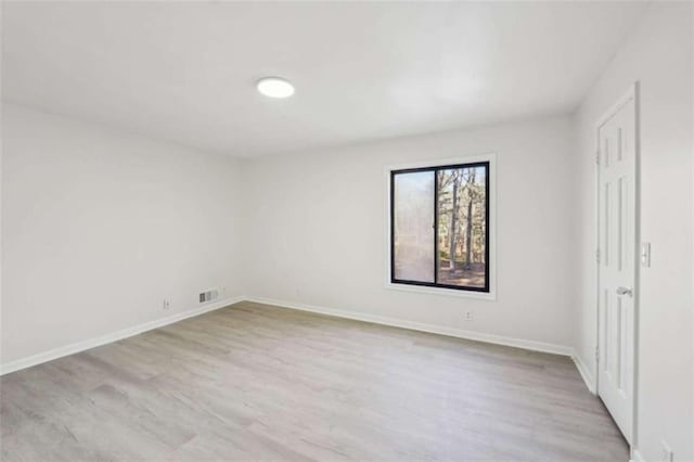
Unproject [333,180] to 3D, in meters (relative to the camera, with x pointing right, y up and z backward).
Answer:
(-0.20, 0.75, -4.58)

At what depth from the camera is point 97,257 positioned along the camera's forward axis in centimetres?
351

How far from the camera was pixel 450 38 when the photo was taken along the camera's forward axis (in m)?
1.86

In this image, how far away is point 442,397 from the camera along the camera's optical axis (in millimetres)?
2438

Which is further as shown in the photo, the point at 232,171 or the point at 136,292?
the point at 232,171

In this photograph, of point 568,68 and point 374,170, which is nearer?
point 568,68

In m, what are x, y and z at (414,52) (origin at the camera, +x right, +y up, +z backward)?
(0.44, 1.17, -2.02)

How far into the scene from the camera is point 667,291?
1429mm

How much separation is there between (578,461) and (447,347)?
1.64 meters

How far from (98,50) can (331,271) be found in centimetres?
346

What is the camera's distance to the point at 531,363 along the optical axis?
9.77 feet

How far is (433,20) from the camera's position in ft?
5.55

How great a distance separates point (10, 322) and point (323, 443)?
3.20 m

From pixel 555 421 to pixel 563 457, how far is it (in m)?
0.36

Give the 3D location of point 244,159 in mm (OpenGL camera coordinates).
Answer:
(-1795, 1244, -5395)

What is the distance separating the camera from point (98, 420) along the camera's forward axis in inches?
84.8

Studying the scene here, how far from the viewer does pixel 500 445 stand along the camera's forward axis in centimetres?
190

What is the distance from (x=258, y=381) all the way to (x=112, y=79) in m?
2.73

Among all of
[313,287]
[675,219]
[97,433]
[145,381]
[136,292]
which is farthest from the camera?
[313,287]

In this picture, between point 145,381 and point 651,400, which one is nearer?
point 651,400

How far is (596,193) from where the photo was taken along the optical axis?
7.88ft

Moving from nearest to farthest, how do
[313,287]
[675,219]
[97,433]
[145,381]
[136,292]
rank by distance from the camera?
[675,219] → [97,433] → [145,381] → [136,292] → [313,287]

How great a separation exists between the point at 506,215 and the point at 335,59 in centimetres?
251
